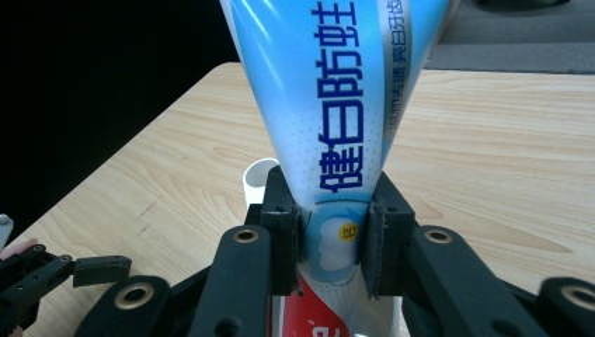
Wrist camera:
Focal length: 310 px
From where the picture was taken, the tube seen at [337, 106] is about seven centimetres away.
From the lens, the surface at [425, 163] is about twenty-six centimetres away.
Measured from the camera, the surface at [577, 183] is twenty-one centimetres away.
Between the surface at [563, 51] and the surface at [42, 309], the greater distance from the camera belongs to the surface at [563, 51].
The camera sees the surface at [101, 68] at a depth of one hundred eight centimetres.
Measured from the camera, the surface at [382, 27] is seven centimetres away.
